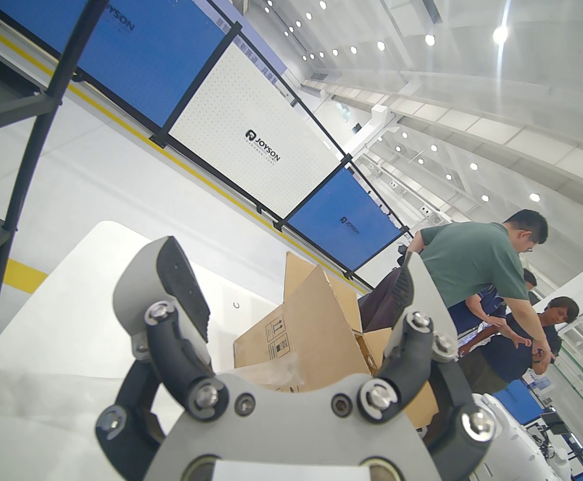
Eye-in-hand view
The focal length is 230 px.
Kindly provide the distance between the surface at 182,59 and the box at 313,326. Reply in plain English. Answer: approx 7.3 ft
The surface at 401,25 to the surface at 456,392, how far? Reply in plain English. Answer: ~21.5 ft
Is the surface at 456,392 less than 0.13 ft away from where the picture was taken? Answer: no
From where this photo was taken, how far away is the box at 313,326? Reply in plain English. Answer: Looks like 1.2 ft.
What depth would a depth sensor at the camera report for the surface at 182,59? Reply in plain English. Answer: Estimated at 5.6 ft.
